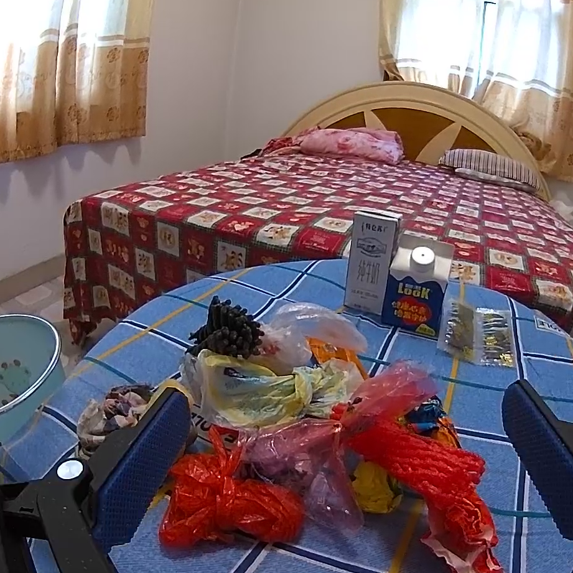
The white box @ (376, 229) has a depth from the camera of 47.2 cm.
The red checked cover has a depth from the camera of 93.3 cm.
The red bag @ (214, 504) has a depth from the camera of 18.8 cm.
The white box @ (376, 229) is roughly 5.4 cm across.
